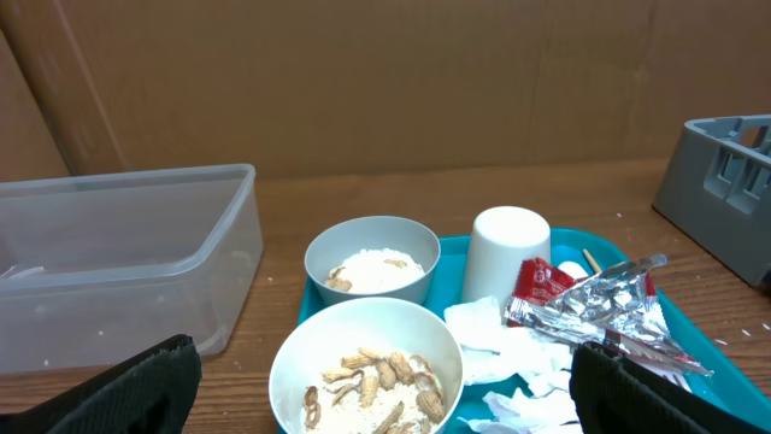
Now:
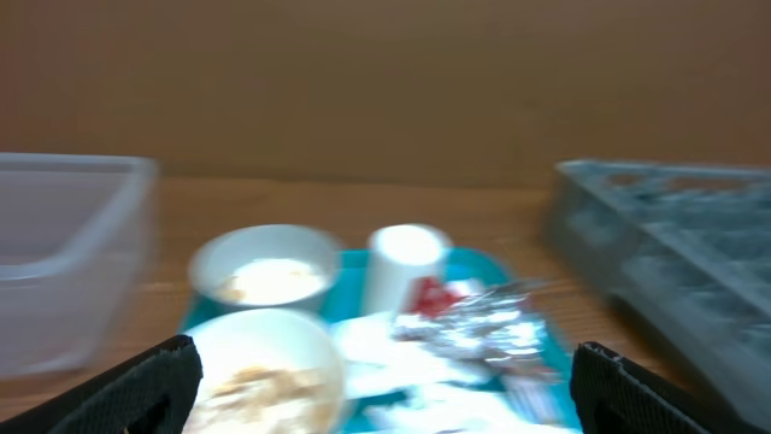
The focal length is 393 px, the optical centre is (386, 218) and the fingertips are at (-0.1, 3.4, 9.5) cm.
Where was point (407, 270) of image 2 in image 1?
[514, 253]
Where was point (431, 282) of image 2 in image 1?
[541, 264]
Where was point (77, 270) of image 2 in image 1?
[207, 267]
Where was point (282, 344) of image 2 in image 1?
[392, 330]
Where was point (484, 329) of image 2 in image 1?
[603, 313]
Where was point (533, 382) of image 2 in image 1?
[668, 372]
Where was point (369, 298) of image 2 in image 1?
[473, 283]
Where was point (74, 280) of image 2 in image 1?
[209, 275]
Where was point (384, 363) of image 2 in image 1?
[496, 349]
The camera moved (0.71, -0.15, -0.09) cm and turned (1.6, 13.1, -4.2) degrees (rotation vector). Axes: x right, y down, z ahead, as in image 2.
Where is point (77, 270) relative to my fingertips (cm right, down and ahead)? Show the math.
Match in image 1: (207, 267)
Lens distortion: small
Without the rotation = (207, 267) rotated by (-1.6, -13.1, 4.2) degrees = (78, 267)
Disparity in y = 267 − 270 = -3 px, too small to triangulate
Depth ≈ 24.3 cm
Right of the camera ≈ -19.4 cm
Down from the camera ≈ 3.3 cm
Offset = (right, down, depth) − fingertips = (-19.4, 3.3, 24.3) − (-0.1, 3.4, 9.5) = (-19.3, -0.1, 14.8) cm
Is that point where the fingertips would close? no
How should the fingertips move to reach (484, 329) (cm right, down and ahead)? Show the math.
Match in image 1: (603, 313)
Lens distortion: small
Without the rotation = (603, 313) rotated by (-1.6, -13.1, 4.2) degrees = (491, 327)
Disparity in x = 491 − 484 = 7 px, too small to triangulate
Depth ≈ 30.1 cm
Right of the camera = (x − centre x) × depth / focal length = (484 − 386) × 30.1 / 393 = 7.5 cm
Down from the camera = (y − centre y) × depth / focal length = (329 − 218) × 30.1 / 393 = 8.5 cm
Offset = (right, down, depth) − fingertips = (7.5, 8.5, 30.1) − (-0.1, 3.4, 9.5) = (7.6, 5.1, 20.6) cm
Is that point where the fingertips would close? no
